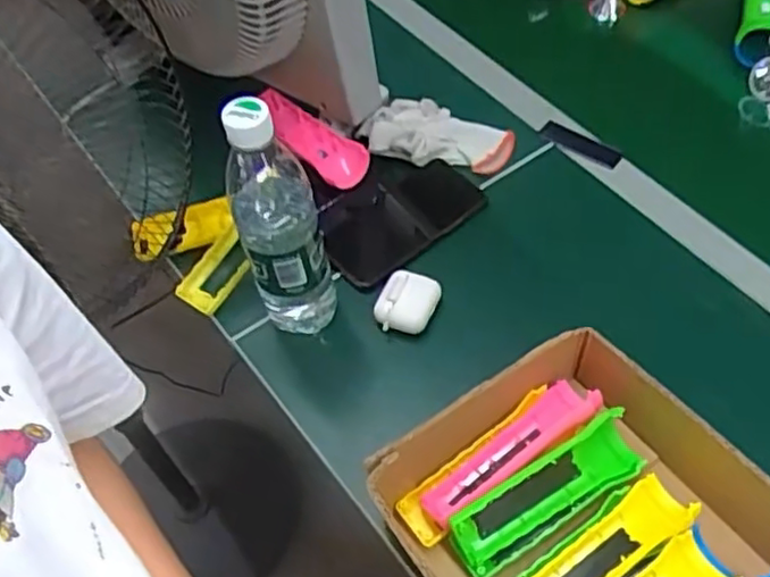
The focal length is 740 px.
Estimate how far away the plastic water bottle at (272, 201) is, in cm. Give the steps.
Edge pixels: (245, 96), (305, 334)
Physical size ≈ 19.3 cm
Size in pixels = √((305 - 245)² + (334 - 96)²) = 245 px
Distance from the camera = focal length × physical size / size in pixels = 740 × 19.3 / 245 = 58.3 cm
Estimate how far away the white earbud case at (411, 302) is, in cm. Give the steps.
Edge pixels: (414, 272), (386, 331)
Physical size ≈ 5.9 cm
Size in pixels = √((414 - 386)² + (331 - 272)²) = 65 px
Distance from the camera = focal length × physical size / size in pixels = 740 × 5.9 / 65 = 67.2 cm
